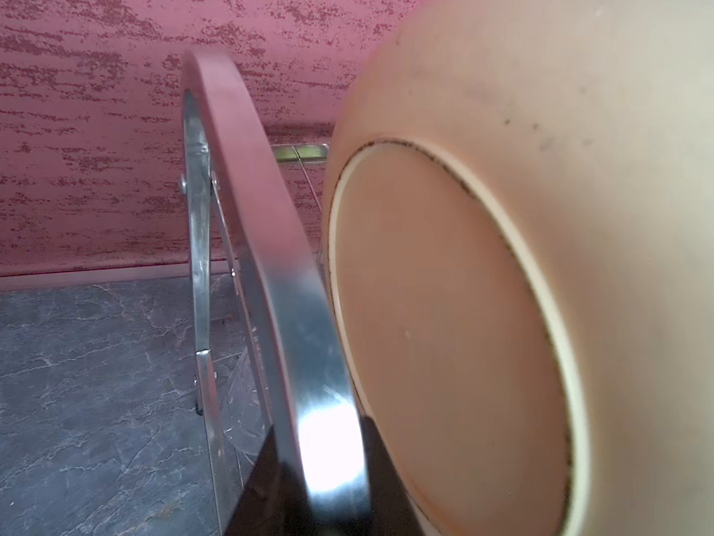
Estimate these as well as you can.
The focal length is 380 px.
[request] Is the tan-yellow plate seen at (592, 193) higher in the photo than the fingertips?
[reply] yes
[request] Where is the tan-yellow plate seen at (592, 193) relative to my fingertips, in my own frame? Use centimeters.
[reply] 4.7 cm to the right, 6.3 cm up, 0.2 cm back
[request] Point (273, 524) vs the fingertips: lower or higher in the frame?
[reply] lower
